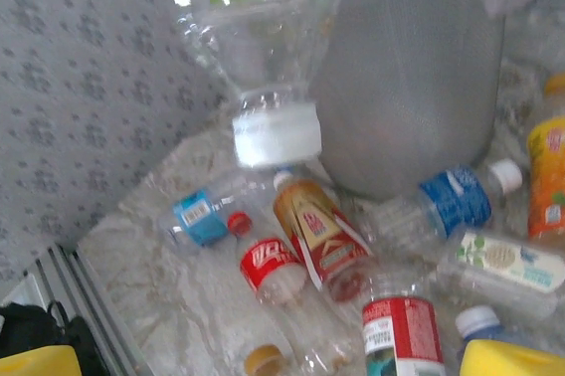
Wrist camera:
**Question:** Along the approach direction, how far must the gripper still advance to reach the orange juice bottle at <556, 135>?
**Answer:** around 0.282 metres

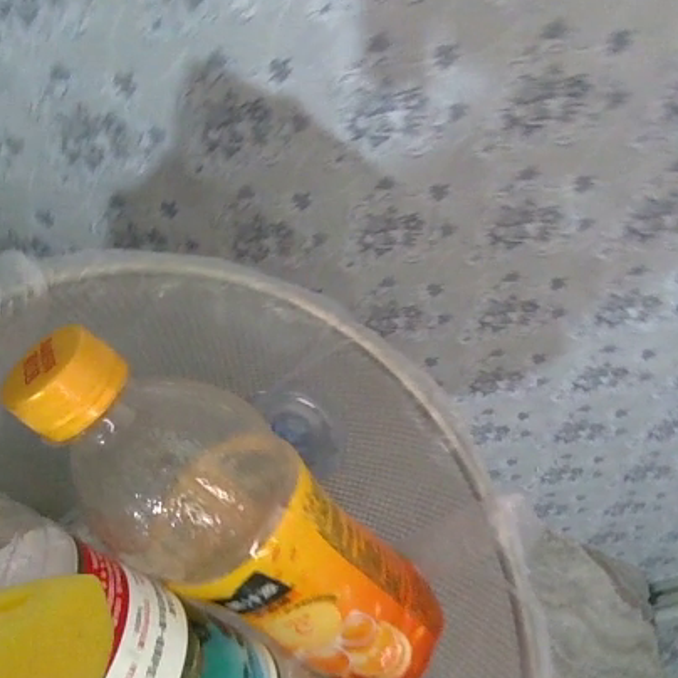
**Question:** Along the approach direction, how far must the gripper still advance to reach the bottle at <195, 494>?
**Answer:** around 0.097 metres

